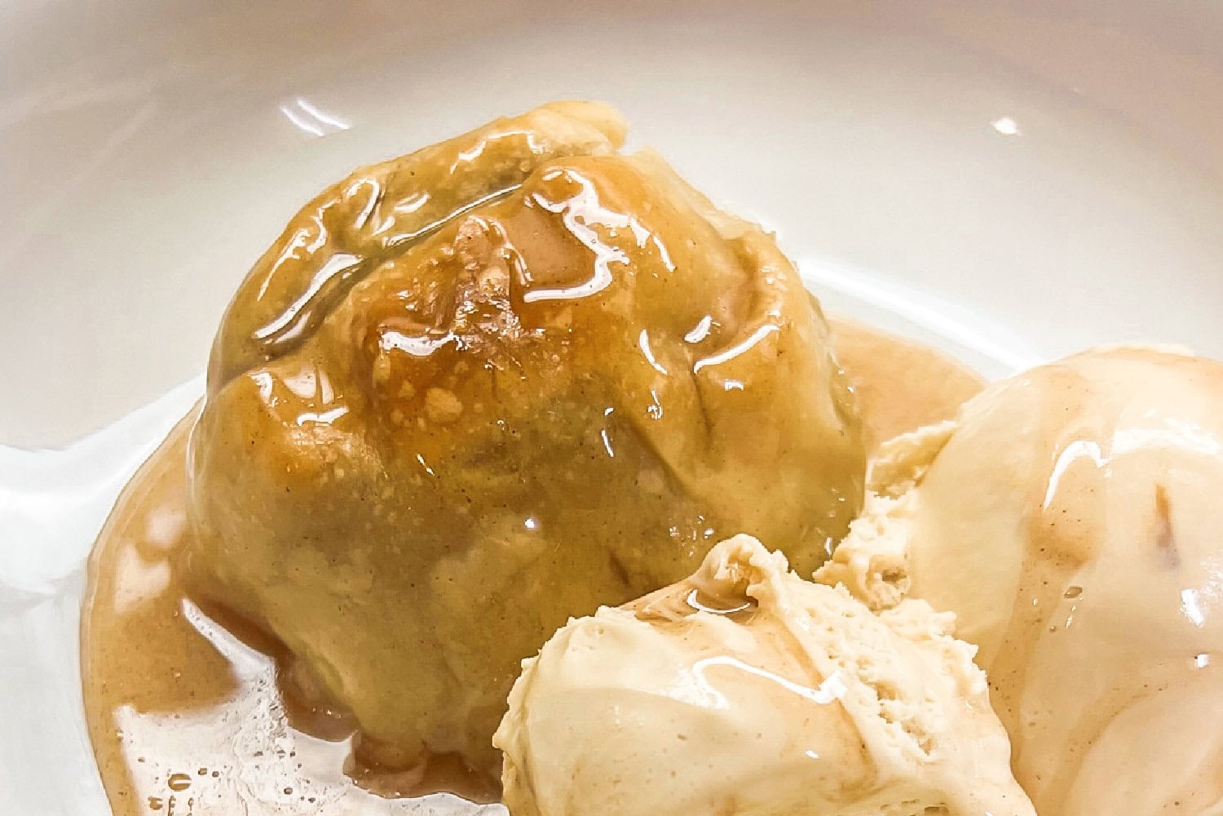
The width of the golden brown pastry seen at (501, 416) is 8.3 centimeters.
The golden brown pastry seen at (501, 416) has a depth from the camera of 20.3 centimeters.
